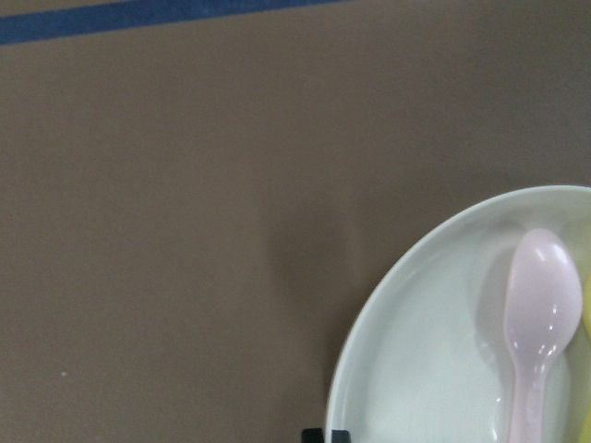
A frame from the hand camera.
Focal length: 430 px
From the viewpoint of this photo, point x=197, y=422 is 0.17 metres away.
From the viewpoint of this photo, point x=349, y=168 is 0.17 metres away.
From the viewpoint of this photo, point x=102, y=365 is 0.17 metres away.
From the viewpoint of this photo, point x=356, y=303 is 0.18 metres away.
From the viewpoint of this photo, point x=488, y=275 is 0.17 metres away.
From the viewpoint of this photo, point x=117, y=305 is 0.16 metres away.
